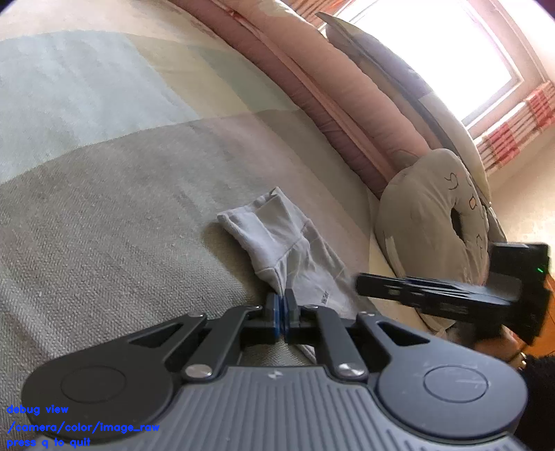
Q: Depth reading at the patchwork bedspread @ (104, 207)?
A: Close to 10.2 centimetres.
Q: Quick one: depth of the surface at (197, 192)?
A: 15.4 centimetres.
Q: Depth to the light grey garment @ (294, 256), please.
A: Roughly 17.5 centimetres.
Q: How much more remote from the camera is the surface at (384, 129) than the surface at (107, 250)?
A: by 40.2 centimetres
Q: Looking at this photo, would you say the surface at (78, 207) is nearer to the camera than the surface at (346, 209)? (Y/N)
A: Y
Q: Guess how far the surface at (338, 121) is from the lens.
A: It's roughly 53.4 centimetres from the lens.
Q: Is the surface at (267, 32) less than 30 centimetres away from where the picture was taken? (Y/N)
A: N
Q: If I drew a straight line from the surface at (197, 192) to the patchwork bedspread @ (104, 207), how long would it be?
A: It comes to 6.3 centimetres.
